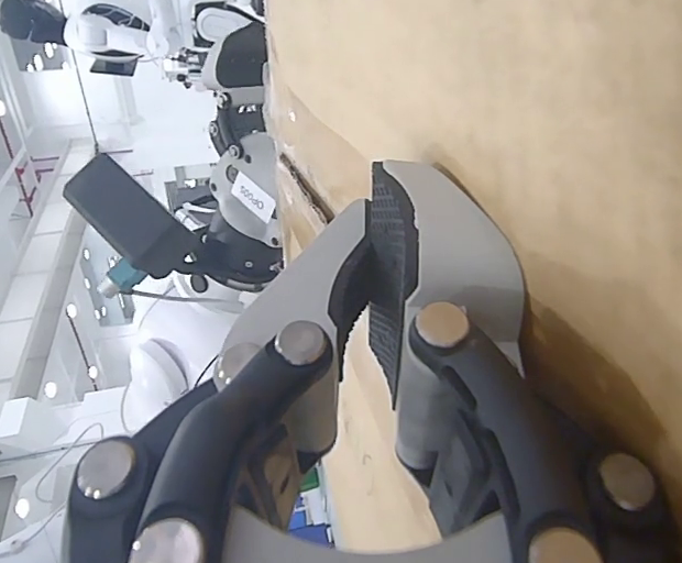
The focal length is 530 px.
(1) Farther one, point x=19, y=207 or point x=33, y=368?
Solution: point x=19, y=207
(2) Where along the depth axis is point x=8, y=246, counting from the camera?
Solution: roughly 21.4 ft
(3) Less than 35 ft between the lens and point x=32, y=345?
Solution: yes
